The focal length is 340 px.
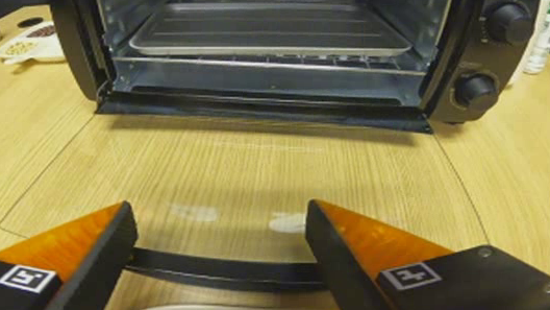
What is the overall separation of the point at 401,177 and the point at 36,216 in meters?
0.26

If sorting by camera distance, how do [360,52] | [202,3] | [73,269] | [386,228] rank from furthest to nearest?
[202,3]
[360,52]
[386,228]
[73,269]

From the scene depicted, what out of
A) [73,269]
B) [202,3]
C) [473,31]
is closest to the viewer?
[73,269]

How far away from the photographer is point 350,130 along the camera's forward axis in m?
0.29

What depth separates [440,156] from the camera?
0.26 m

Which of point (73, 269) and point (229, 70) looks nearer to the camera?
point (73, 269)

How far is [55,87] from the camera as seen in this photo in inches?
12.55

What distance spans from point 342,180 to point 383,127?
61mm

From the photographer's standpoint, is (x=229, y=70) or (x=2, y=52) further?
(x=2, y=52)

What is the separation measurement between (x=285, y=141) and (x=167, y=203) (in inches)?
4.39

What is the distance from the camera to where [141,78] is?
0.849ft

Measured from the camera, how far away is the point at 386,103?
260 millimetres

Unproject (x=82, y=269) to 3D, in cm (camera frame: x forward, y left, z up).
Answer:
(8.9, 5.7, -4.6)

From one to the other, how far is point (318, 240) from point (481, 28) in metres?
0.19

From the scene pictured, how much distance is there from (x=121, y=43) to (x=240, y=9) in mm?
143

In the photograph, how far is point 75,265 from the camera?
0.09 meters

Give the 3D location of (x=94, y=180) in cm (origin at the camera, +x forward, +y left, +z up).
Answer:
(22.3, 13.1, -2.7)

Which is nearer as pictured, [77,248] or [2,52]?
[77,248]

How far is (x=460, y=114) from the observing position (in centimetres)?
25.7

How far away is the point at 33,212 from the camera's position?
0.611ft

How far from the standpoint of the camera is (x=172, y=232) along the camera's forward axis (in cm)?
19.9

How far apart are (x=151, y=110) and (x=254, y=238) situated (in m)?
0.14

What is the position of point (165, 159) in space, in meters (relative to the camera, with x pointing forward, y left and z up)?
(0.250, 0.084, -0.006)
